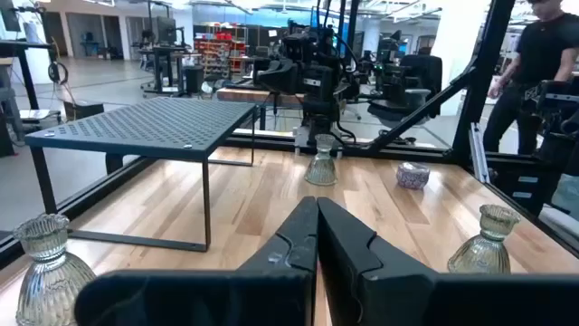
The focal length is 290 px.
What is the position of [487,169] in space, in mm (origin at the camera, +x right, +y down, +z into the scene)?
(439, 7, 653)

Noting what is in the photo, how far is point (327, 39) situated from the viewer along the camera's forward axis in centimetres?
60.9

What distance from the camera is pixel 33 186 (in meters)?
2.294

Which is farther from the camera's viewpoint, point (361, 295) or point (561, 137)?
point (561, 137)

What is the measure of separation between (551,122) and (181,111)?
87.6cm

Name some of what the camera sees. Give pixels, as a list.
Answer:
- clear holder [51, 266]

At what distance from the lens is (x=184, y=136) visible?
14.67 inches

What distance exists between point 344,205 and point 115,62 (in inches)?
193.09

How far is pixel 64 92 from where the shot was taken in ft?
12.472

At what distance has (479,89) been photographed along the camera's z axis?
2.212 feet

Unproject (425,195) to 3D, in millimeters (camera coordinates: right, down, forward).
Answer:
(261, 56, 568)

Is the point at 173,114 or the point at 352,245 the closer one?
the point at 352,245

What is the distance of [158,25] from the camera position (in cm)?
373.2

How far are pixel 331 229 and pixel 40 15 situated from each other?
4.681 m

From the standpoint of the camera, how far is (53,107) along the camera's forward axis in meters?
3.673

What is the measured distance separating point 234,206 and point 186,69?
3.561m

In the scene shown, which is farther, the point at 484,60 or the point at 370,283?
the point at 484,60

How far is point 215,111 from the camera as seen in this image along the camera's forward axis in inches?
20.42
